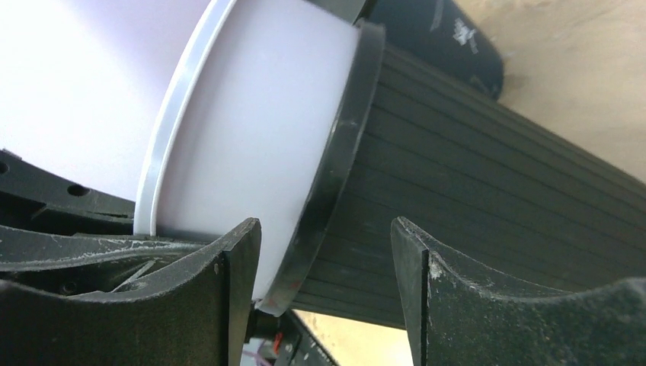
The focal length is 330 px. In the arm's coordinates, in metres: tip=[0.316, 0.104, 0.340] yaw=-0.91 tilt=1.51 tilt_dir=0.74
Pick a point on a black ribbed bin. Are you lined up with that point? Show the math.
Black ribbed bin: at (461, 168)
Going straight down, the gripper lands at: (592, 314)
Offset right in the image: about 0.031 m (as if seen from straight overhead; perspective puts the point's pixel left of the landing spot)
Offset up in the image: about 0.047 m
Image right, in the arm's axes = (cos(yaw), sin(yaw)) = (cos(-0.91), sin(-0.91)) = (0.614, -0.790)
Image up, in the arm's axes = (-sin(yaw), cos(yaw)) = (0.790, 0.614)
Move = offset right * image right + offset up * image up = 0.031 * (0.614, -0.790) + 0.047 * (0.790, 0.614) = (0.056, 0.004) m
Target = tip + move = (0.316, 0.104) + (0.056, 0.004) = (0.372, 0.108) m
Distance to move = sqrt(0.056^2 + 0.004^2) = 0.056 m
Lined up (within 0.02 m)? 0.056 >= 0.02, so no
